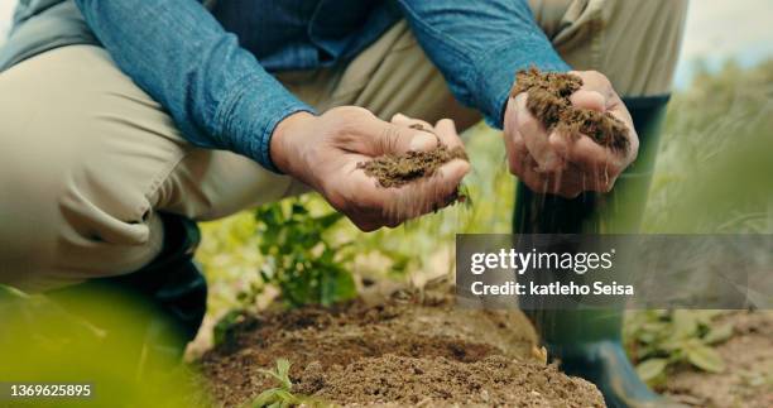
what depth is the denim cuff at x=257, y=116 at

1.149 metres

Roughly how far is the rubber boot at x=148, y=298 from the denim cuff at x=257, y=116 in the actual scene?

0.326 metres

depth of the rubber boot at x=148, y=298

1.400 metres

Quick one: depth of the green plant at x=303, y=254?

1.481 metres

What is the depth value of the clump of soil at x=565, y=111?

1.027 metres

the surface at x=710, y=341 vs the surface at x=42, y=191, which is further away

The surface at x=710, y=341

what depth is the surface at x=301, y=133 at

1.111 metres

